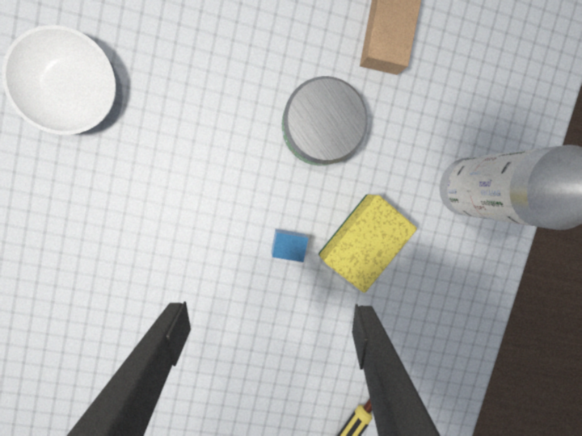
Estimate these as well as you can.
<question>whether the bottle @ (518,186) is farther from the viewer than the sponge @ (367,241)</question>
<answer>no</answer>
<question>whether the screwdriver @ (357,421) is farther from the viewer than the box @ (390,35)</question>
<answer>yes</answer>
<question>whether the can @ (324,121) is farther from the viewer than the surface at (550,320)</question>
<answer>no</answer>
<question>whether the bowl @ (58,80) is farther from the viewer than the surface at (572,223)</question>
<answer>yes</answer>
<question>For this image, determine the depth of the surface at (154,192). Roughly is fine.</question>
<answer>314 mm</answer>
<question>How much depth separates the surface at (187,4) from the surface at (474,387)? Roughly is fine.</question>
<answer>86 mm</answer>
